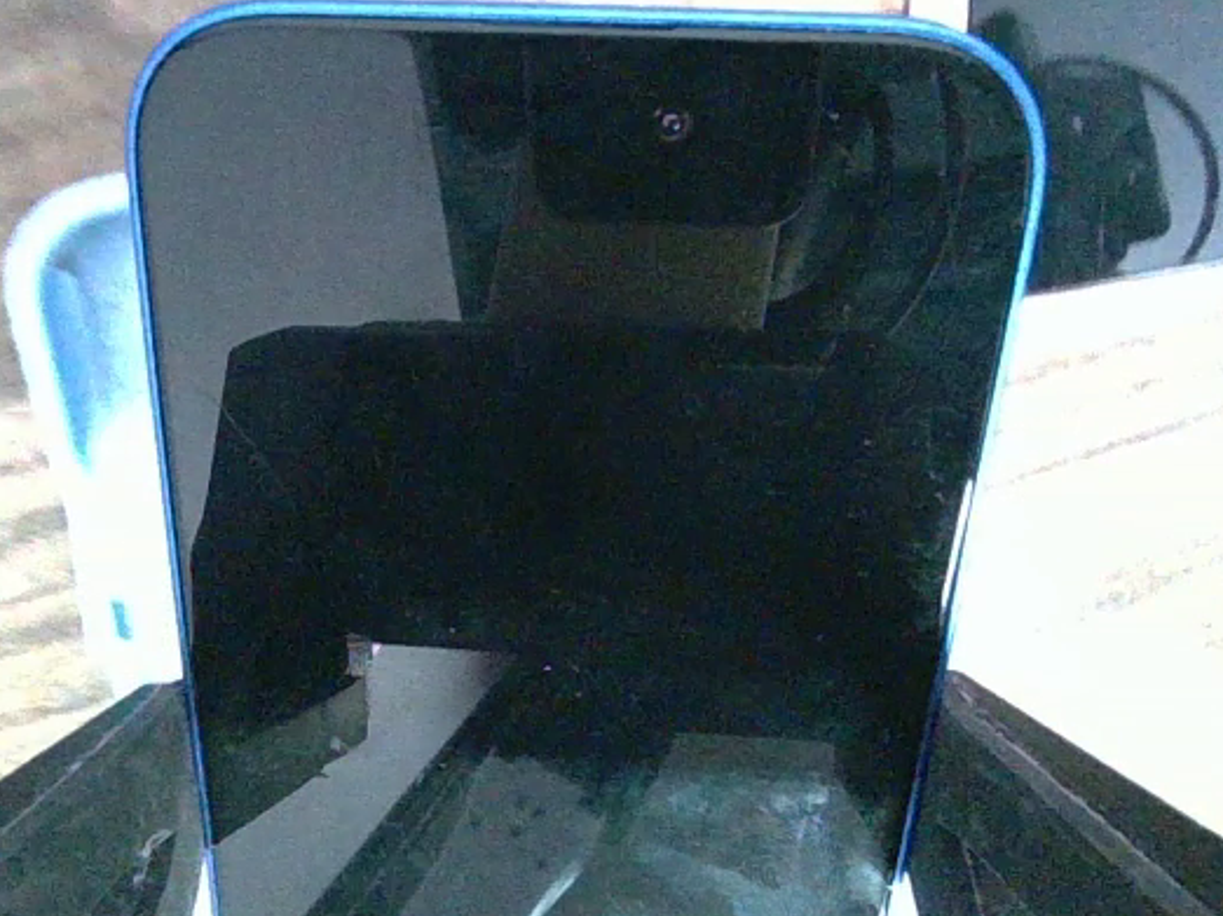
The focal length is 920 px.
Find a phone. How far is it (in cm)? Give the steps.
Location: (575, 329)
Edges: (164, 473), (973, 479)
Size in the image = √((973 - 164)² + (479 - 473)²) = 809 px
Physical size ≈ 7.0 cm
Depth = focal length × physical size / size in the image = 920 × 7.0 / 809 = 8.0 cm
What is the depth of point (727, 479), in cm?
7.9
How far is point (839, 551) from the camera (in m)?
0.08
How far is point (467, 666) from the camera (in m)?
0.08
